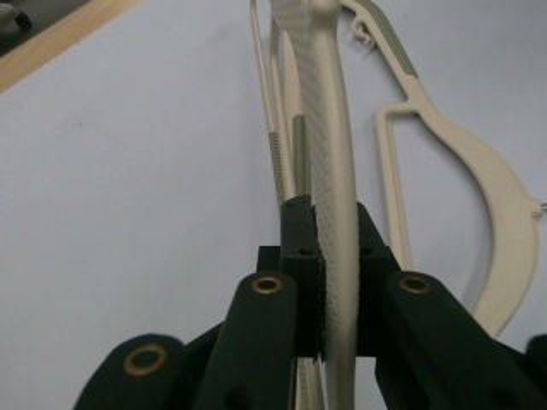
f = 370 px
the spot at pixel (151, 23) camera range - 335mm.
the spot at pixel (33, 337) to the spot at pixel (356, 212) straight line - 212mm.
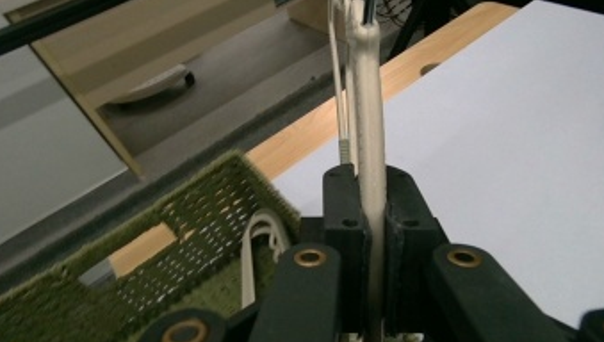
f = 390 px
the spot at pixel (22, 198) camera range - 1318mm.
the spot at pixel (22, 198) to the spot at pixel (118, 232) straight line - 1245mm.
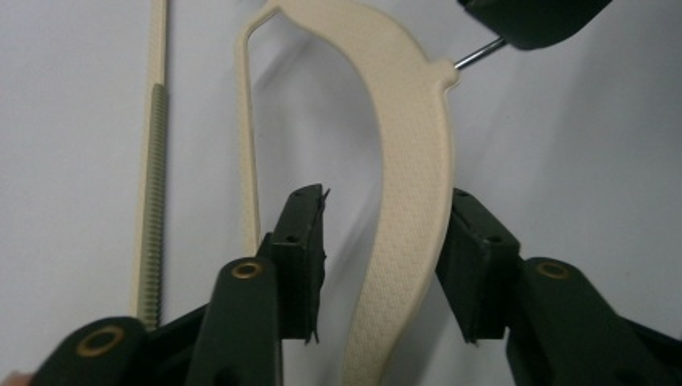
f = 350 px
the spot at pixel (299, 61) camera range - 165mm.
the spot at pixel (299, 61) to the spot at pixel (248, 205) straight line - 74mm.
